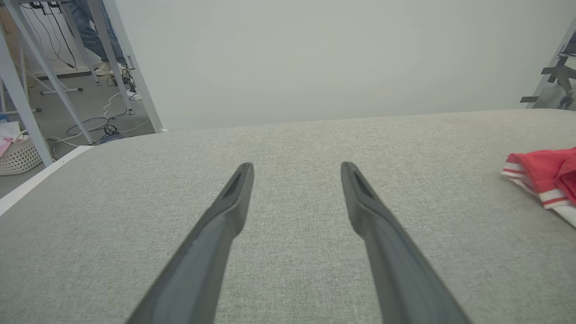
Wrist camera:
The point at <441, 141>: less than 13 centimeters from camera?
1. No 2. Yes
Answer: 1
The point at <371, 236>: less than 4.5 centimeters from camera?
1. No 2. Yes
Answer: 1
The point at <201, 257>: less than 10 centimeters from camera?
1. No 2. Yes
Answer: 2
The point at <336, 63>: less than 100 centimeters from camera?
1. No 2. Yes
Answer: 2
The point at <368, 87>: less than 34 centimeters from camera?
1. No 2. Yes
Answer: 1
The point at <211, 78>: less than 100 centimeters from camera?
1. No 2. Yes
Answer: 2
